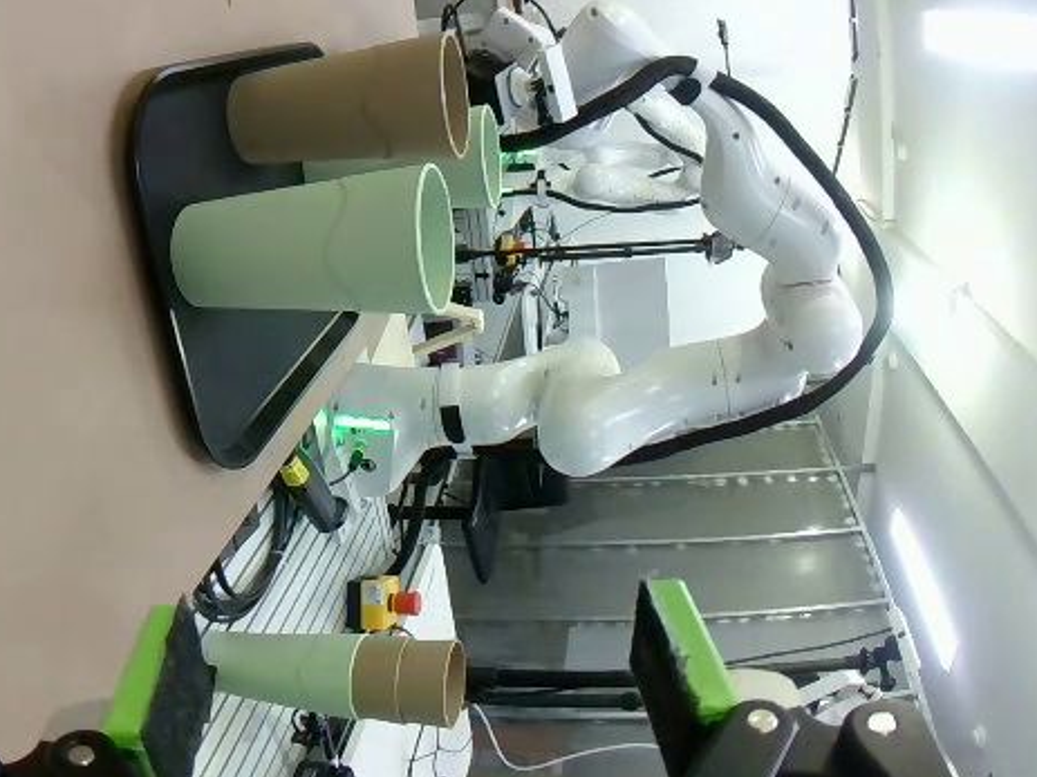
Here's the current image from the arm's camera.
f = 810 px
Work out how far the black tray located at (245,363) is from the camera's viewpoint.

59.6 centimetres

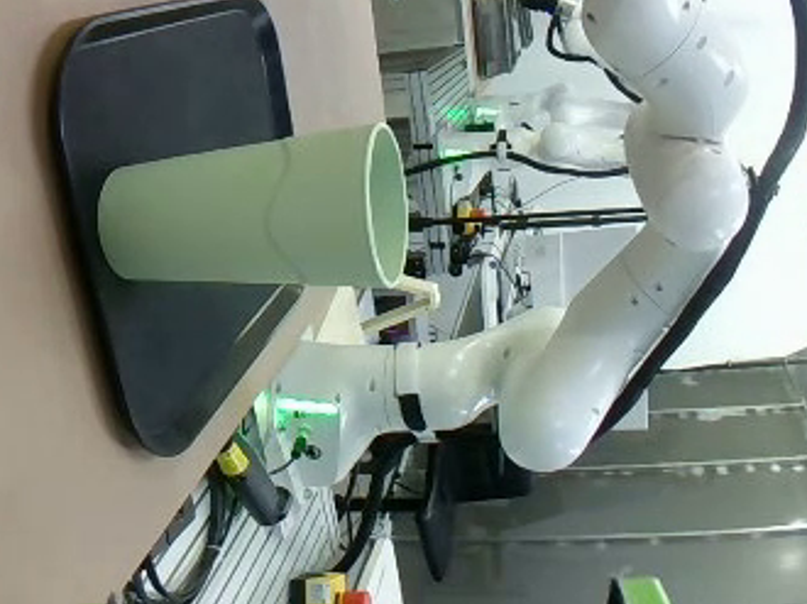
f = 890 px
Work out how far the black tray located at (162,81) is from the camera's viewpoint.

55.6 centimetres

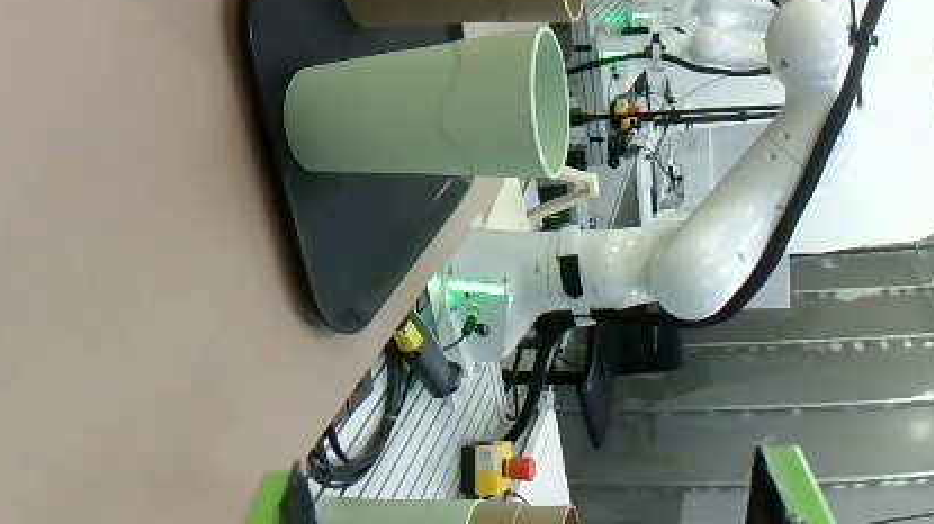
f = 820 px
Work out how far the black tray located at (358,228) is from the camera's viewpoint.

59.8 centimetres

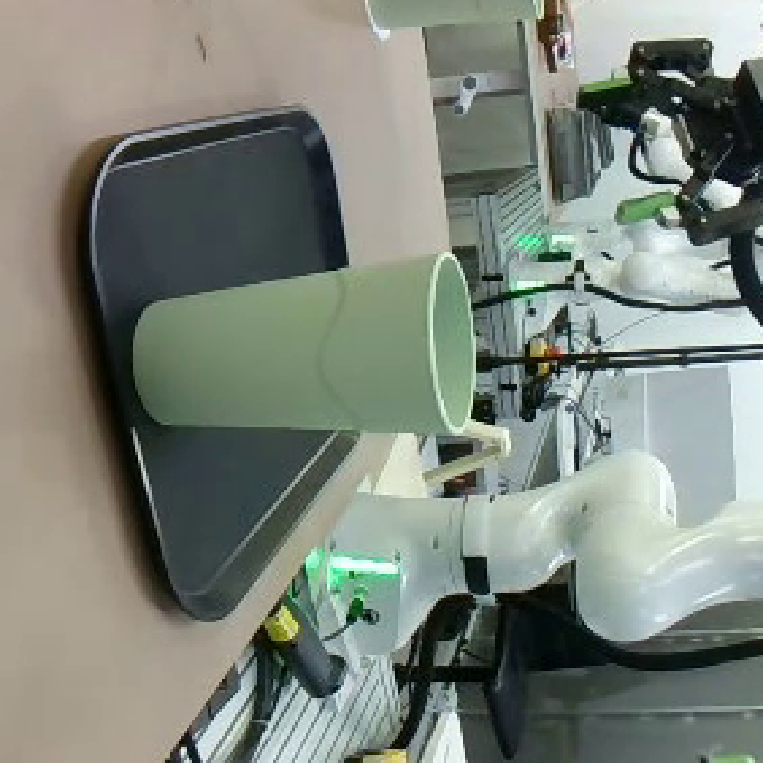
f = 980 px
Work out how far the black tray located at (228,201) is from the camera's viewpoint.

59.1 centimetres

